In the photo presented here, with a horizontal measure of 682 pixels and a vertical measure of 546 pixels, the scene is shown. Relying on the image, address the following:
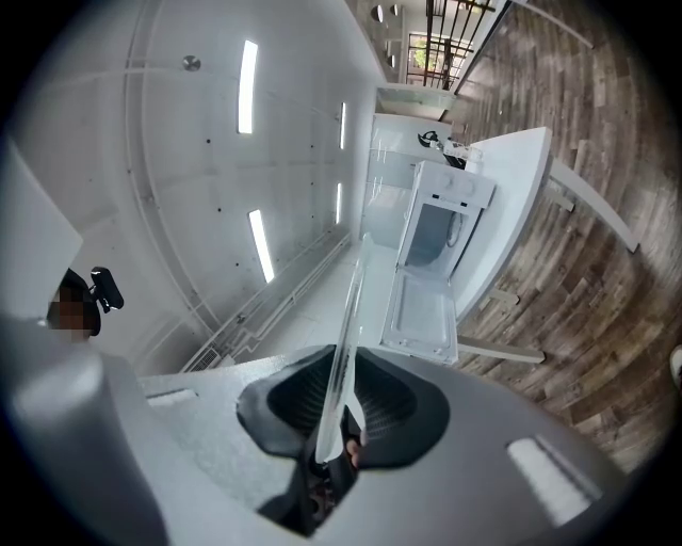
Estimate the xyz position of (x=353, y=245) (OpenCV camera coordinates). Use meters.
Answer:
(0.297, -0.810, 5.723)

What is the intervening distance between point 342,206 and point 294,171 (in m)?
2.33

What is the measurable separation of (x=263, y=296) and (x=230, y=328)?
3.183 feet

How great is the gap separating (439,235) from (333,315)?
9.916 feet

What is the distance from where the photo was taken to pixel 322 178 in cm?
441.4

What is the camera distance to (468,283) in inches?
17.07

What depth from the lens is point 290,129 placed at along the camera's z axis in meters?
2.64

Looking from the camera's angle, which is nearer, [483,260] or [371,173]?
[483,260]

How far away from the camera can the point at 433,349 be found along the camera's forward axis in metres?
0.39

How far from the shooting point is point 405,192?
4374mm

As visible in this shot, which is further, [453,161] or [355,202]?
[355,202]

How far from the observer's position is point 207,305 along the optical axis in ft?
6.19

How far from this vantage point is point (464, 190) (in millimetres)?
363

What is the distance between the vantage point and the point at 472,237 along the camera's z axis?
460 mm

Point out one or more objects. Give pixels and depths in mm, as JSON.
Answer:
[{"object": "microwave", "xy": [437, 235], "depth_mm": 680}]

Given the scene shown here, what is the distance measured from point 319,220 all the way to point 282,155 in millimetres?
2429

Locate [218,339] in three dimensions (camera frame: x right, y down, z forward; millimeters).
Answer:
(-2013, 1144, 2025)

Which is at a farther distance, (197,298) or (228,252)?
(228,252)
